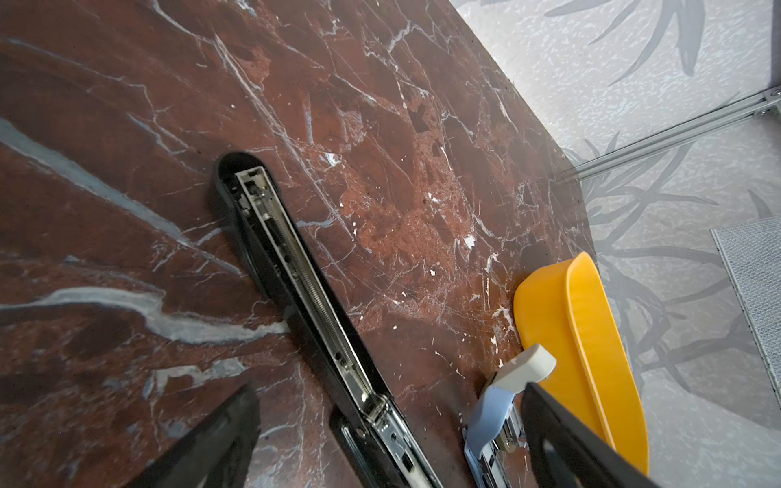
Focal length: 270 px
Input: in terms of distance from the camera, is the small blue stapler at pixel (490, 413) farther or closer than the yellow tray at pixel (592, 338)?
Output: closer
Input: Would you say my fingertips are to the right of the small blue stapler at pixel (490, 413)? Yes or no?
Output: no
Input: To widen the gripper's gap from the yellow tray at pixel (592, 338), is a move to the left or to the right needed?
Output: left
